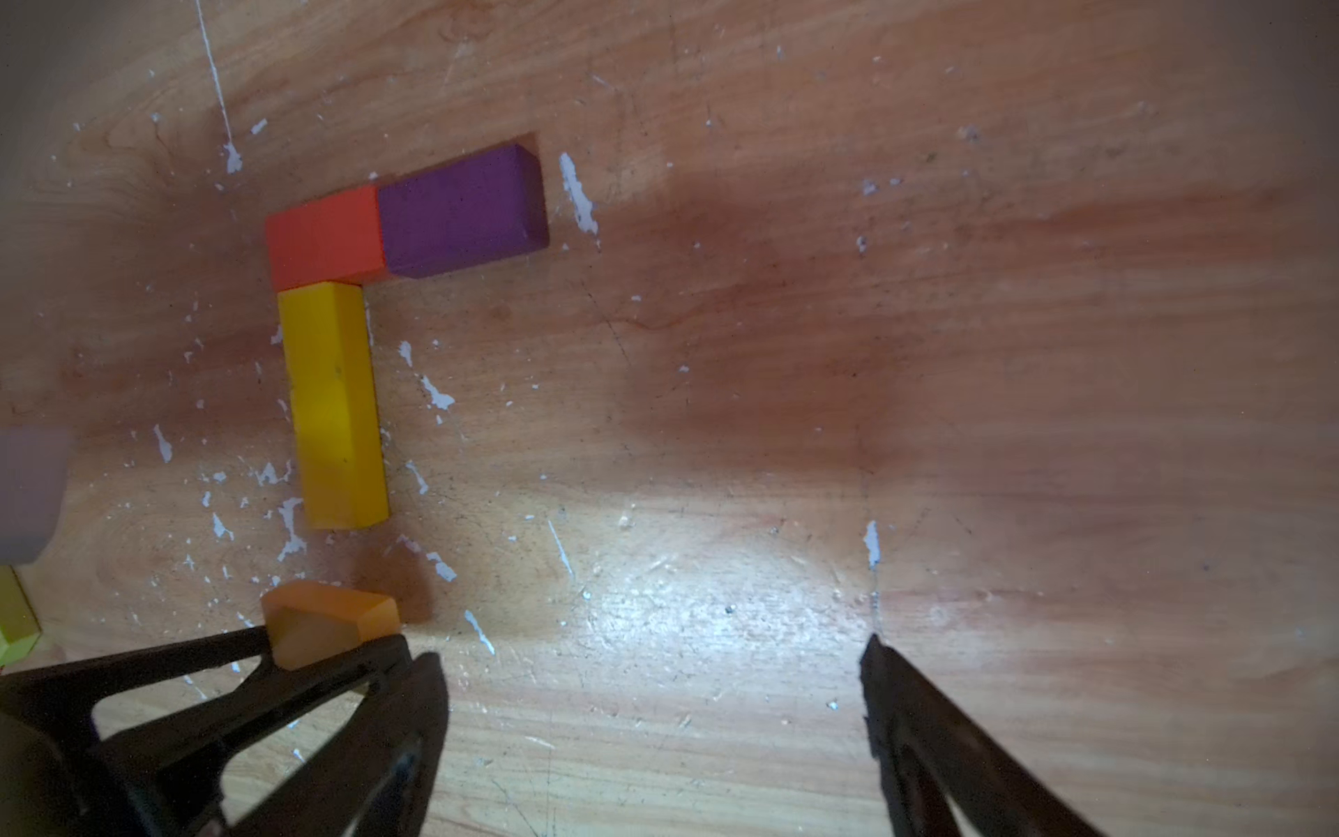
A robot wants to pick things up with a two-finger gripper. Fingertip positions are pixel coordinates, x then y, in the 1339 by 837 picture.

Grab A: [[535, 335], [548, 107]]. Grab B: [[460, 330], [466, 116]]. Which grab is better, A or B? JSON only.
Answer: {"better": "B", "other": "off_balance"}

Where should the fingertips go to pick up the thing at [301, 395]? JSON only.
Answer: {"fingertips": [[416, 154], [418, 309]]}

